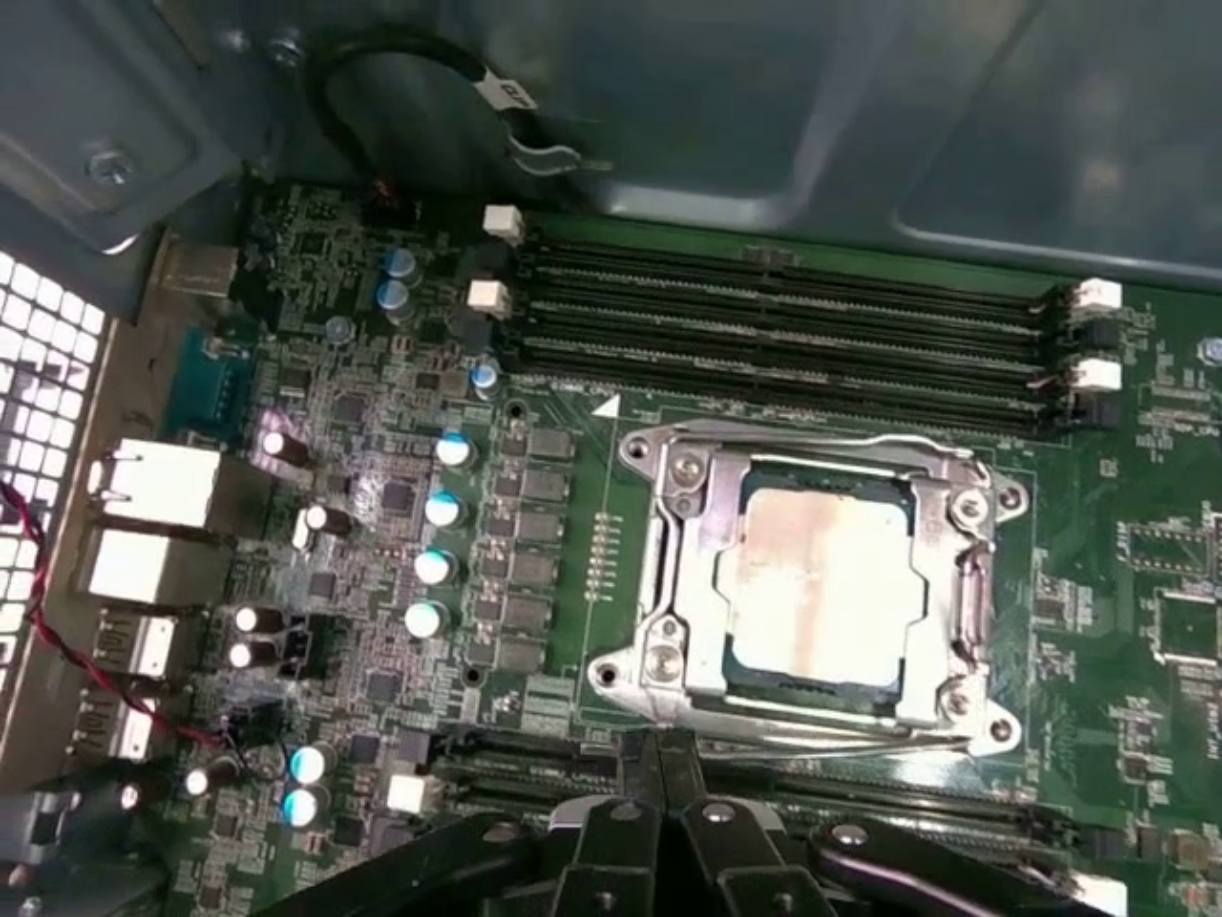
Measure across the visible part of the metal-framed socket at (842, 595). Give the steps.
True size ≈ 8.4 cm
Opposite edges: (642, 582), (991, 606)
Size in pixels = √((991 − 642)² + (606 − 582)²) = 350 px
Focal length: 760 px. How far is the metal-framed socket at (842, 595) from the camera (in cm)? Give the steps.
Depth = focal length × true size / size in pixels = 760 × 8.4 / 350 = 18.2 cm
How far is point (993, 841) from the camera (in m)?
0.172
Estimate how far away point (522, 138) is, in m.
0.181
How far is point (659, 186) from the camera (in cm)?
19.8
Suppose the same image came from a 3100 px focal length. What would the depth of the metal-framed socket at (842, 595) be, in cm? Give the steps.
Depth = focal length × true size / size in pixels = 3100 × 8.4 / 350 = 74.4 cm
